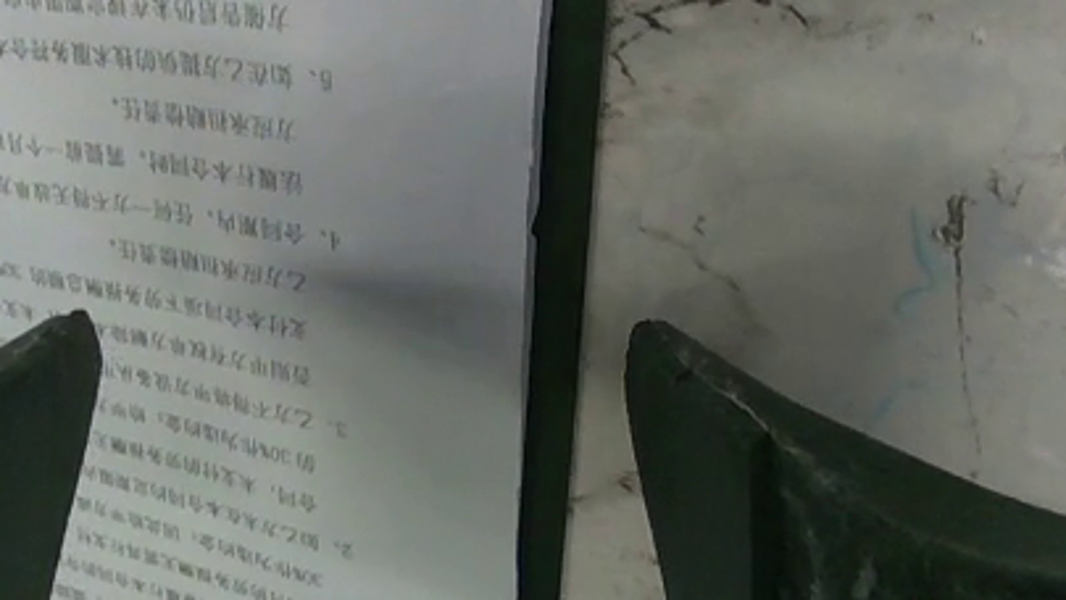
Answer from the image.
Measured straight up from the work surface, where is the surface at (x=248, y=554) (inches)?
0.0 in
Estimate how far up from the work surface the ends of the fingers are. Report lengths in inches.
0.7 in
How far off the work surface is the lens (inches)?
5.3 in
